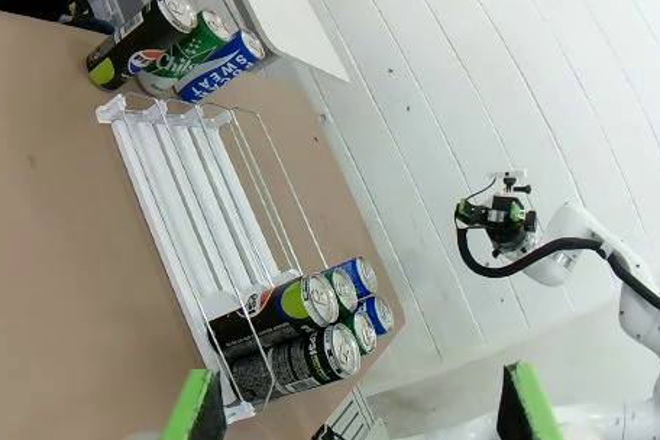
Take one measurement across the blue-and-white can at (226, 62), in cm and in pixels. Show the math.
Actual size ≈ 13.9 cm
Edges: (182, 99), (258, 38)
Size in the image = √((258 − 182)² + (99 − 38)²) = 97 px
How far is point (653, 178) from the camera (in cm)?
154.5
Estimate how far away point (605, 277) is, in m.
1.646
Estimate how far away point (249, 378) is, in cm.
52.7
